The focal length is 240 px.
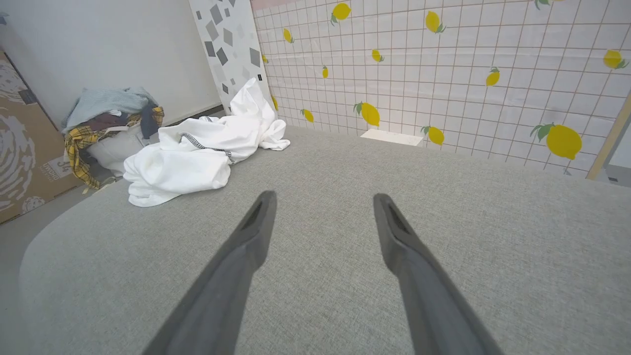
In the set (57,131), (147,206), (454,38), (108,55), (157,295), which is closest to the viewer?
(157,295)

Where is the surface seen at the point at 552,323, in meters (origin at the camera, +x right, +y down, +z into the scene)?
(0.154, 0.097, 0.150)

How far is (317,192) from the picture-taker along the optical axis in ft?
0.99

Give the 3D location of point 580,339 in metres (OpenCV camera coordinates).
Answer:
(0.165, 0.103, 0.139)

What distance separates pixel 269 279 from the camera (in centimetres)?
21.2

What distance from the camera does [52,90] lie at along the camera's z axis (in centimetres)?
127.2

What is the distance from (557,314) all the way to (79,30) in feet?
6.79

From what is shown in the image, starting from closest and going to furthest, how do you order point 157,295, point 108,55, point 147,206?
point 157,295 → point 147,206 → point 108,55

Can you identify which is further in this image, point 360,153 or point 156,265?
point 360,153

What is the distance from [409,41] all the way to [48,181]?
1.84 meters

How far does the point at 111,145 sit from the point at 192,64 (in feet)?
2.93

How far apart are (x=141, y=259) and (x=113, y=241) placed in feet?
0.23

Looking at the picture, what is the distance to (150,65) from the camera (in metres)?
1.59

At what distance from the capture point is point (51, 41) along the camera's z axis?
1.21 metres

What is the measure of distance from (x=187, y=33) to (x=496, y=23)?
1.85 m

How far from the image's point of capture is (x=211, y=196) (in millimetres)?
331

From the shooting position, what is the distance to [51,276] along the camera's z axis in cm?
27.3

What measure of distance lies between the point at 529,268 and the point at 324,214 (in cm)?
17.9

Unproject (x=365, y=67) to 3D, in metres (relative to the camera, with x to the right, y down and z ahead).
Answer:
(0.180, -0.387, 0.873)

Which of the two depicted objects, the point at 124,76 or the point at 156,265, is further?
the point at 124,76

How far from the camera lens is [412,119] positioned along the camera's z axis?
0.86 meters

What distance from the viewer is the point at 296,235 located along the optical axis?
0.25 meters

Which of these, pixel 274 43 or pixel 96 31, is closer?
pixel 274 43
